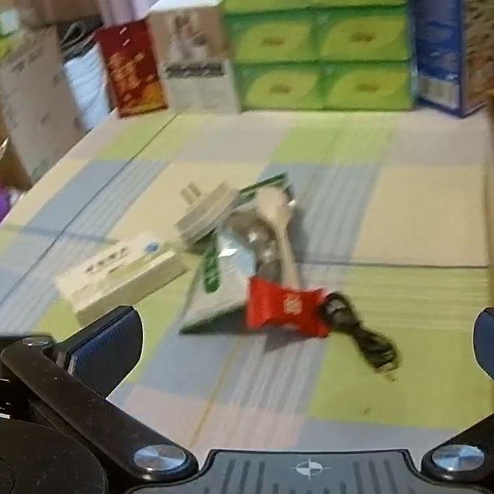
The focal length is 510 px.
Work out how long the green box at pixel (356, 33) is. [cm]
Approx. 12.7 centimeters.
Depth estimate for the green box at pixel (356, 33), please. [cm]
Approx. 67.6 centimeters.
